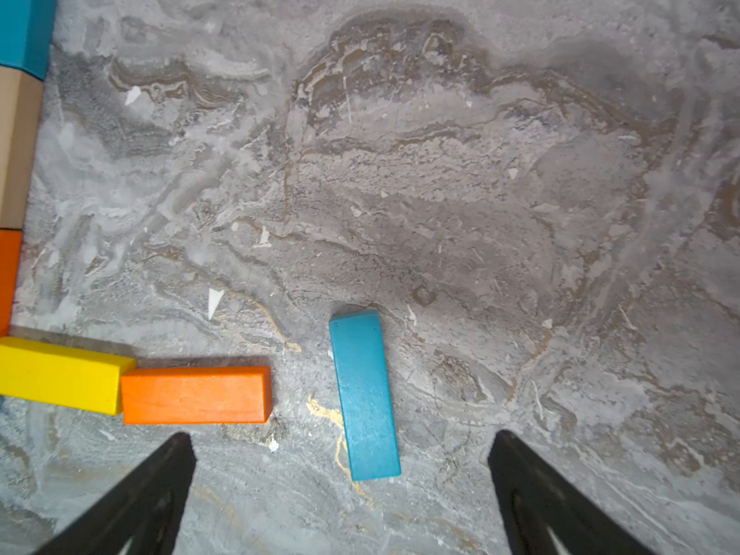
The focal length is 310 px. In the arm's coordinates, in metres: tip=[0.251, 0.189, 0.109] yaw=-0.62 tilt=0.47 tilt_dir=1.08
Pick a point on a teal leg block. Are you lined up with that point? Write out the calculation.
Teal leg block: pixel (367, 395)
Spot straight below the gripper: (356, 367)
Offset right in the picture ≈ 0.006 m
Offset up in the picture ≈ -0.015 m
Picture right, in the arm's axes = (cos(yaw), sin(yaw)) = (cos(-0.62), sin(-0.62)) = (0.814, -0.581)
Picture up, in the arm's axes = (-sin(yaw), cos(yaw)) = (0.581, 0.814)
Move = offset right × picture right + offset up × picture up = 0.006 × (0.814, -0.581) + (-0.015) × (0.581, 0.814) = (-0.004, -0.016) m
Goal = tip + move = (0.251, 0.189) + (-0.004, -0.016) = (0.247, 0.173) m
Length of the move = √((-0.004)² + (-0.016)²) = 0.016 m
Lined up (within 0.02 m)? 0.016 < 0.02, so yes
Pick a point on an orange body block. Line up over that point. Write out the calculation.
Orange body block: pixel (195, 395)
Spot straight below the gripper: (356, 367)
Offset right in the picture ≈ -0.097 m
Offset up in the picture ≈ -0.019 m
Picture right, in the arm's axes = (cos(yaw), sin(yaw)) = (cos(-0.62), sin(-0.62)) = (0.814, -0.581)
Picture up, in the arm's axes = (-sin(yaw), cos(yaw)) = (0.581, 0.814)
Move = offset right × picture right + offset up × picture up = -0.097 × (0.814, -0.581) + (-0.019) × (0.581, 0.814) = (-0.090, 0.041) m
Goal = tip + move = (0.251, 0.189) + (-0.090, 0.041) = (0.161, 0.230) m
Length of the move = √((-0.090)² + 0.041²) = 0.099 m
Lined up before the move (within 0.02 m)? 0.099 ≥ 0.02, so no
